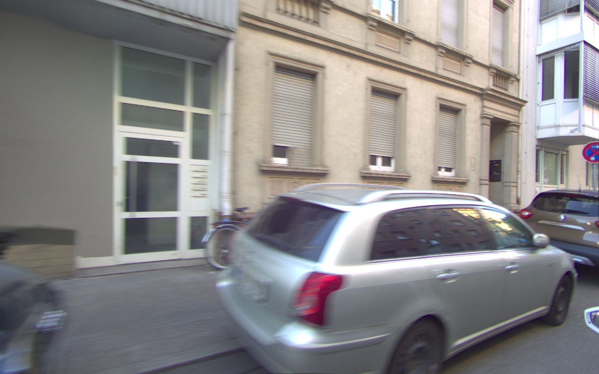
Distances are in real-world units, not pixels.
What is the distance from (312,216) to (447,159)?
798 centimetres

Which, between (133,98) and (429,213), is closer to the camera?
(429,213)

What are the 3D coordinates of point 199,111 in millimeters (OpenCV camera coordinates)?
(-1848, -1350, 5558)

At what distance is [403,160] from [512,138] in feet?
17.6

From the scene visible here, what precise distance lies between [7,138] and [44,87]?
2.64 feet

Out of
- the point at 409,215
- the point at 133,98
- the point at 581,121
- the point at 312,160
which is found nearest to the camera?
the point at 409,215

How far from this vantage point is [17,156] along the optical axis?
409 cm

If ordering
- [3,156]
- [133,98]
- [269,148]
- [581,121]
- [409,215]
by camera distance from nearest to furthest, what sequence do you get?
1. [409,215]
2. [3,156]
3. [133,98]
4. [269,148]
5. [581,121]

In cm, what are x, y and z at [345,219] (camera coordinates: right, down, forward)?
(30, 20, 211)

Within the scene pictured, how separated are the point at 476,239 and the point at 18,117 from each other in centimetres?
572

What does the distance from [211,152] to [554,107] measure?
11.8 meters

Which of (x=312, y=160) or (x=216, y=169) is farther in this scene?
(x=312, y=160)

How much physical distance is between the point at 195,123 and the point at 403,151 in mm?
4976

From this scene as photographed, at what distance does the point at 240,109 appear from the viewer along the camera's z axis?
5611mm

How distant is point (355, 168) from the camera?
22.9 ft

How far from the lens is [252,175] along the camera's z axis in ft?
19.0

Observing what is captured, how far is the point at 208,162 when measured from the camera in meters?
5.69

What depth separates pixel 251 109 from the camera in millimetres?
5738

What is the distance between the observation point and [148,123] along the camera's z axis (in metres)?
5.63

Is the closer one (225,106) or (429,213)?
(429,213)

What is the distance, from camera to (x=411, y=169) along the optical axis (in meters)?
7.92

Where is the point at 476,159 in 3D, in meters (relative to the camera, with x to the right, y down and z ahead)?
(5.31, -0.87, 9.35)

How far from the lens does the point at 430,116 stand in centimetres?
829
